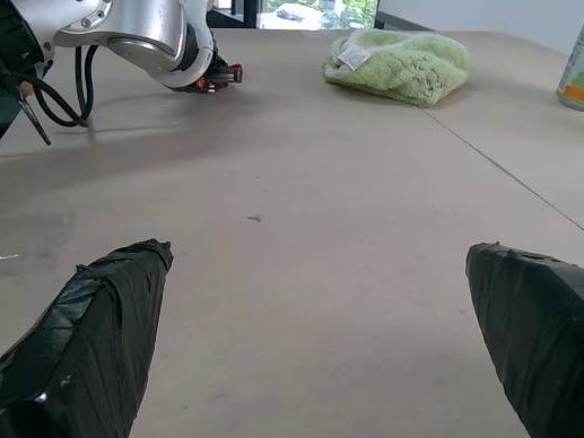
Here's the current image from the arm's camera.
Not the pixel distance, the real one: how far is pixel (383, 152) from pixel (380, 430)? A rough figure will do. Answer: approx 245 mm
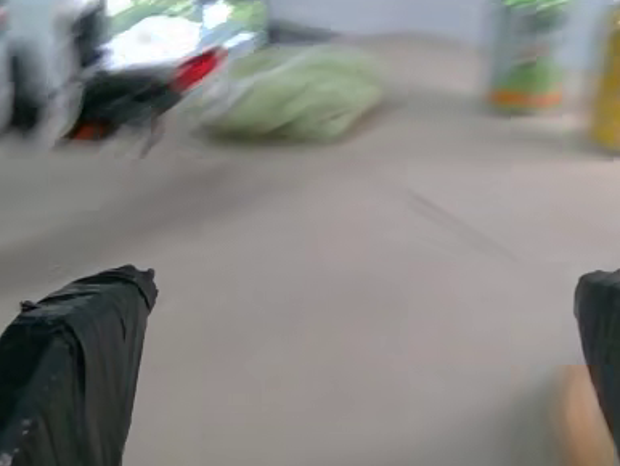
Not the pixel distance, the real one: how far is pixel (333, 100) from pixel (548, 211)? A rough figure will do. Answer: approx 193 mm
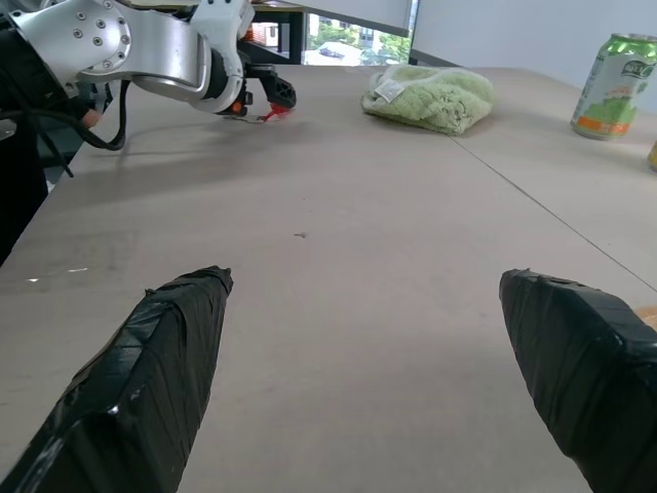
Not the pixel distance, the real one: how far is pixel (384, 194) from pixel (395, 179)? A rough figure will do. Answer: approx 32 mm
